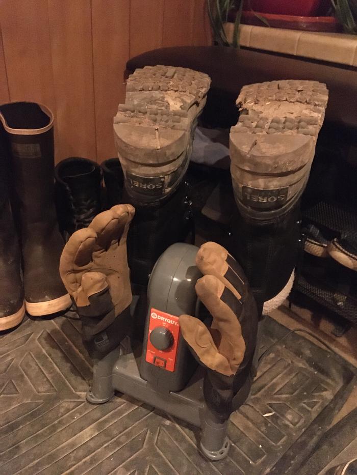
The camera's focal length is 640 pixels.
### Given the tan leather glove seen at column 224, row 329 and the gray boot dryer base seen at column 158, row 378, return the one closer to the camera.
The tan leather glove.

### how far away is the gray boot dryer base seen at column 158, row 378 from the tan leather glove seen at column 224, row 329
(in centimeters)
18.4 centimeters.

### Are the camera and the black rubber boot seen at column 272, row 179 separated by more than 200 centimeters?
Nope.

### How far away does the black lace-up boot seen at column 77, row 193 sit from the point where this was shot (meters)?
1.214 meters.

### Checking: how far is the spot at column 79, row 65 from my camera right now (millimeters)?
1204 millimeters.

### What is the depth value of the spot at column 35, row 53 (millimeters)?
1129 millimeters.

